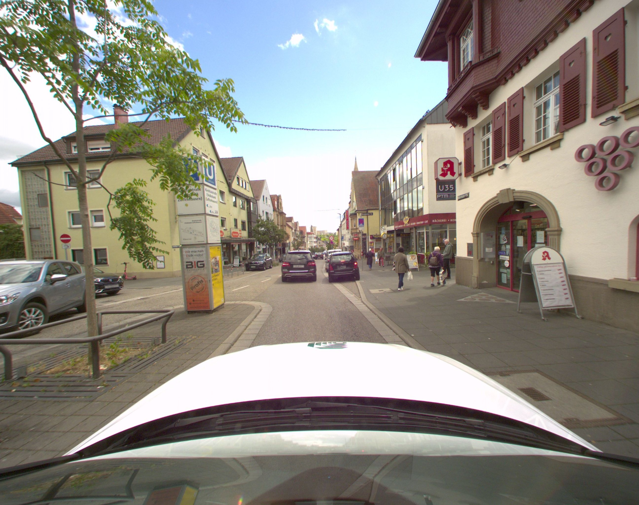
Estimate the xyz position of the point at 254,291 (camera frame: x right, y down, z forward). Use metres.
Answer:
(-2.86, 1.64, 9.86)

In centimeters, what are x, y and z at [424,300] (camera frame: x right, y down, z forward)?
(290, 140, 689)

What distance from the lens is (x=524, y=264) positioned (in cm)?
511

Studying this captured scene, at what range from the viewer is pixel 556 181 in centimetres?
517

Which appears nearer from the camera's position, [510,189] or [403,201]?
[510,189]

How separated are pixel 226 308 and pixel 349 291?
189 inches

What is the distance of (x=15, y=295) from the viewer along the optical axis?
4.74 metres

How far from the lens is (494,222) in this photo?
25.6 ft

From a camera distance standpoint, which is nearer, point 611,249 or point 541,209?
point 611,249

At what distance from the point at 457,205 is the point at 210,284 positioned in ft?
29.4

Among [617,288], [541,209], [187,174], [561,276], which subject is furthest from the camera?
[541,209]

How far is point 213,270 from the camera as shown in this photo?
632 cm

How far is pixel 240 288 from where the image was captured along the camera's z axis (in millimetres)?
11102

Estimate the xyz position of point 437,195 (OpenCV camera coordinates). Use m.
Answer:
(8.39, -4.04, 17.59)

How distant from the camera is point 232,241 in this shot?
25.4 meters

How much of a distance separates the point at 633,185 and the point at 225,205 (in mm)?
27713

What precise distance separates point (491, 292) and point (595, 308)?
2.74 metres

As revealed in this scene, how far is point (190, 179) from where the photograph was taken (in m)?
3.56

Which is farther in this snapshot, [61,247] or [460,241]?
[61,247]

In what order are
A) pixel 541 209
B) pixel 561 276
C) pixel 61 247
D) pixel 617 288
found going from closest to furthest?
pixel 617 288, pixel 561 276, pixel 541 209, pixel 61 247

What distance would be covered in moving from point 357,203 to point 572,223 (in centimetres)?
3200

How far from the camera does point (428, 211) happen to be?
17.7m

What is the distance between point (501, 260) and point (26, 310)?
40.0 feet
